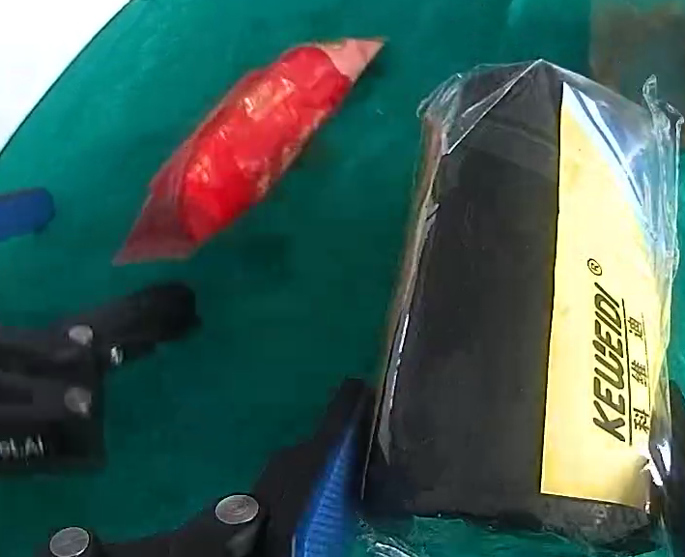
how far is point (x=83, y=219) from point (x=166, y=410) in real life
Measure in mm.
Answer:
103 mm.
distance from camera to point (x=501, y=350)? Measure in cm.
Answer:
9.2 cm.
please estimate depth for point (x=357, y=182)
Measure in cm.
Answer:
20.0 cm.
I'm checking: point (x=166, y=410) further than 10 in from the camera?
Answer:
No.
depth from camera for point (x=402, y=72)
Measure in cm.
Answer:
22.8 cm.
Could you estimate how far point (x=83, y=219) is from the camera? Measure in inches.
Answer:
9.2 in.
